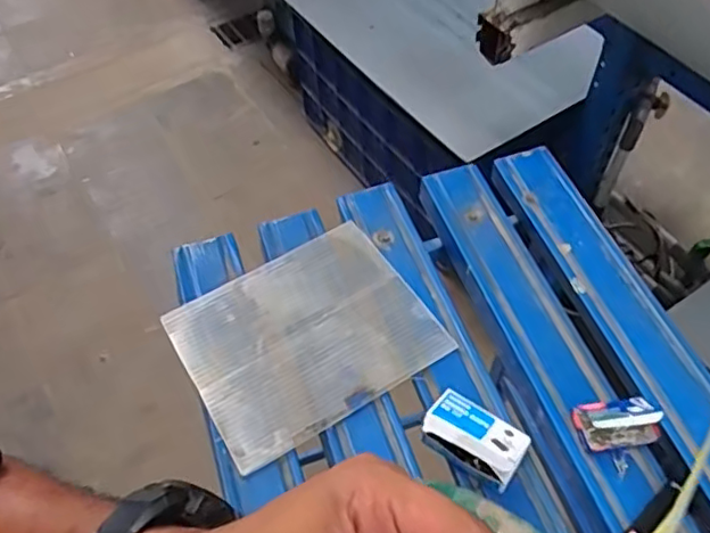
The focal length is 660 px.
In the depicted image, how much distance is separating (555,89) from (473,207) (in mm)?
829

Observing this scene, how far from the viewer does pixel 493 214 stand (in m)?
0.78

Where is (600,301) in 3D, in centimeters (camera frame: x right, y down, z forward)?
(26.7, 3.8, 71.3)

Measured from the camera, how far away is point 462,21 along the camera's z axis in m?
1.69

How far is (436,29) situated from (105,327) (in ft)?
3.62

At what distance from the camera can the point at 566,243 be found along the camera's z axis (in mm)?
750

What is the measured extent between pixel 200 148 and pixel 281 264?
135.3 cm

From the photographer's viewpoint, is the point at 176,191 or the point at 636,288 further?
the point at 176,191

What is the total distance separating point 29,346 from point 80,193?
18.59 inches

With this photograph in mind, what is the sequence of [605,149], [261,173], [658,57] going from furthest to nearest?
1. [261,173]
2. [605,149]
3. [658,57]

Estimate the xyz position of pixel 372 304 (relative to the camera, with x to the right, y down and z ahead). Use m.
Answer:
(0.019, 0.041, 0.706)

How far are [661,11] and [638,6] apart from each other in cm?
3.6

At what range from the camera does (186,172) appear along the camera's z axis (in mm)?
1937

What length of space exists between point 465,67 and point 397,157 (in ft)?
0.96

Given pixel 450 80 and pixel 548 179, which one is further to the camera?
pixel 450 80

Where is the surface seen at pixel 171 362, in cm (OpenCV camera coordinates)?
(-46.2, 24.2, 164.6)

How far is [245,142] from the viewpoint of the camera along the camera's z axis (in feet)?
6.52

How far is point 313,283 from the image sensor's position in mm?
723

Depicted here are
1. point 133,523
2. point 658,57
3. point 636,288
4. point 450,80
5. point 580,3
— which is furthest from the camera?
point 450,80

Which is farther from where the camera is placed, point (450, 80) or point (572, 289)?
point (450, 80)

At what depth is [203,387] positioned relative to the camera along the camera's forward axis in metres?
0.65

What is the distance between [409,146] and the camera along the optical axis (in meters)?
1.69

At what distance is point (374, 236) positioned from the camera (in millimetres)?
761
